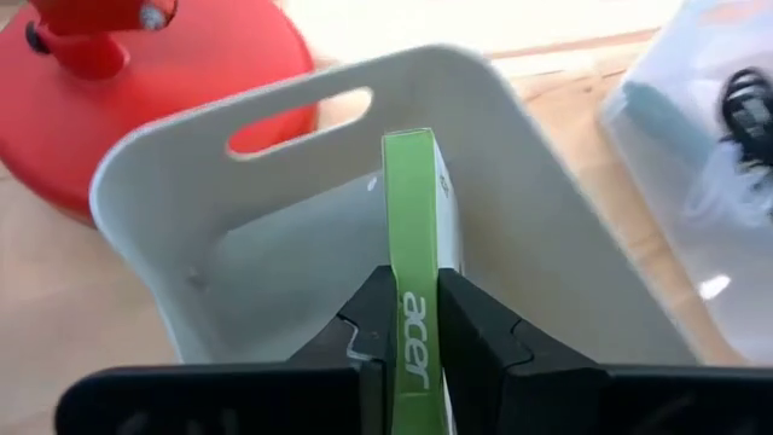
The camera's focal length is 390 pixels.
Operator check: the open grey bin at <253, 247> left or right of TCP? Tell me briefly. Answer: I'd say left.
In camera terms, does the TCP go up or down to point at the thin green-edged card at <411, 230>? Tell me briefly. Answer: The answer is up.
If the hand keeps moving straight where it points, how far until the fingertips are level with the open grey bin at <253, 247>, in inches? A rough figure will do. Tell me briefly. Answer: Around 3 in to go.
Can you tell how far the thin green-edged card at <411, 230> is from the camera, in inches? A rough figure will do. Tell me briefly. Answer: I'd estimate 4 in.
